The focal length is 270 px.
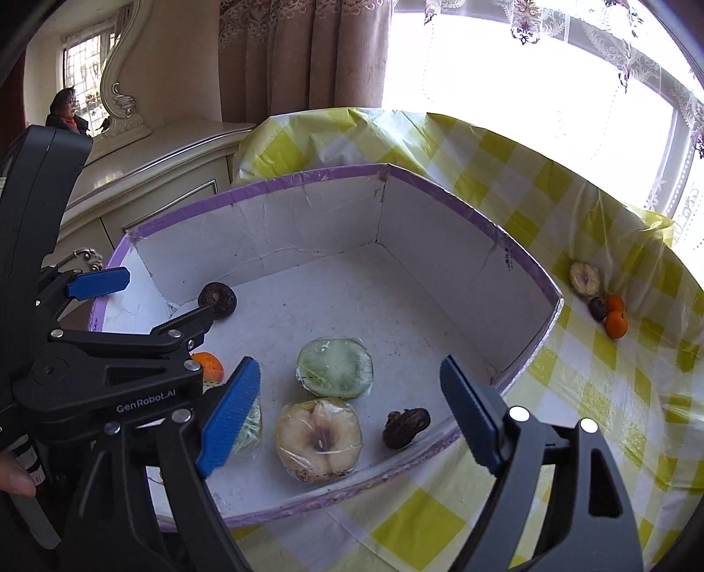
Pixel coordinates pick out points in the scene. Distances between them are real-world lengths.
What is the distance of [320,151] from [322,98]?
0.21m

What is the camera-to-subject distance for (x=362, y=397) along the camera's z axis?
226 mm

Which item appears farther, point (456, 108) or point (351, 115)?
point (456, 108)

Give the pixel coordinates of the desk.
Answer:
[585,396]

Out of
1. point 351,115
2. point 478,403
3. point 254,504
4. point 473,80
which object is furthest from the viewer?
point 473,80

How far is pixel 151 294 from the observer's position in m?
0.23

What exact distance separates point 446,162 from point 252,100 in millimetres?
519

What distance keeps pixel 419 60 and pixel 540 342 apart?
1.912ft

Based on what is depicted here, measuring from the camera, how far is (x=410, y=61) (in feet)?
1.37

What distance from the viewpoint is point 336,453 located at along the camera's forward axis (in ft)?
0.54

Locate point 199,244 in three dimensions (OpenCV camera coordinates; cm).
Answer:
(-15.8, -4.7, 25.1)

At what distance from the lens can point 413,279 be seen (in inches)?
12.95

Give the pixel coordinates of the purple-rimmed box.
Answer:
(524, 260)

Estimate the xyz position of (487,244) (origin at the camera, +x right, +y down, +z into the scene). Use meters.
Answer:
(0.127, -0.042, 0.229)

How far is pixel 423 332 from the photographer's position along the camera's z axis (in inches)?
10.87

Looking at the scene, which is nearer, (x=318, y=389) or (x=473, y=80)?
(x=318, y=389)

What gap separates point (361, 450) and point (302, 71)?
0.57 meters

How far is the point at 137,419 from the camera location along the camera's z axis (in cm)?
7.0

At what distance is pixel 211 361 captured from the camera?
210mm
